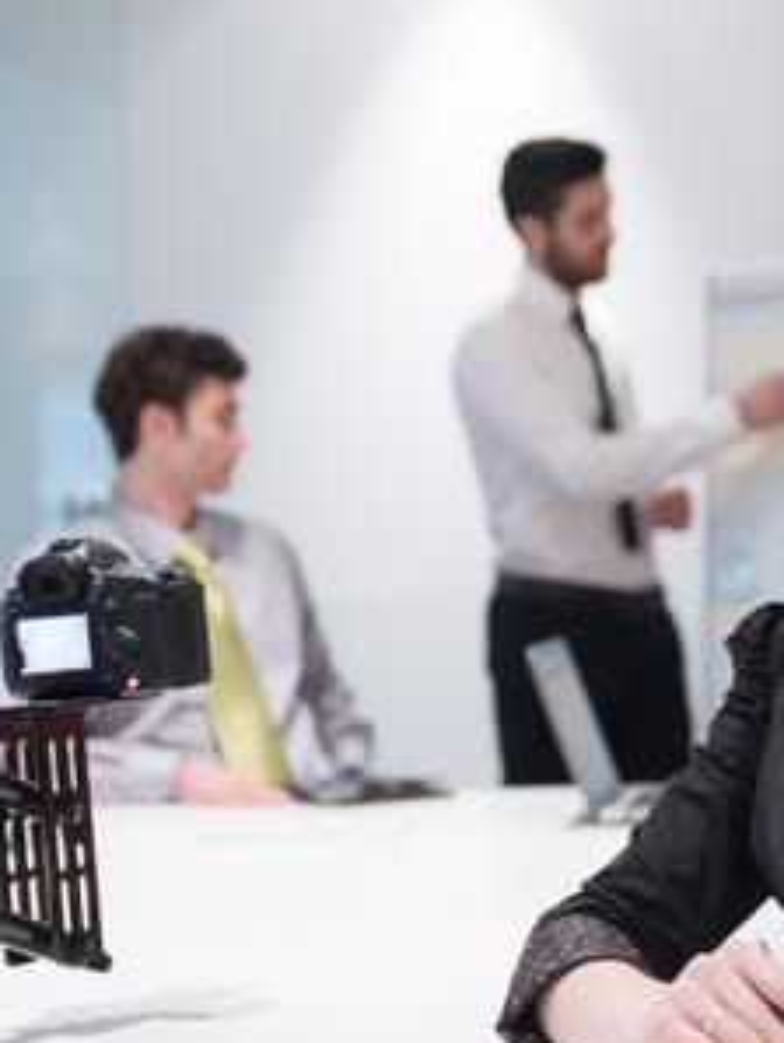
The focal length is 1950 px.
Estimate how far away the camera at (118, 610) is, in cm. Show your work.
Opposite edges: (0, 621), (208, 623)
True size ≈ 16.4 cm
Size in the image = √((208 - 0)² + (623 - 621)²) = 208 px
Distance from the camera = focal length · true size / size in the image = 1950 · 16.4 / 208 = 153.7 cm
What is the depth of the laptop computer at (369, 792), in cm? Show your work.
Opposite edges: (294, 794), (442, 786)
True size ≈ 24.1 cm
Size in the image = √((442 - 294)² + (794 - 786)²) = 148 px
Distance from the camera = focal length · true size / size in the image = 1950 · 24.1 / 148 = 317.5 cm
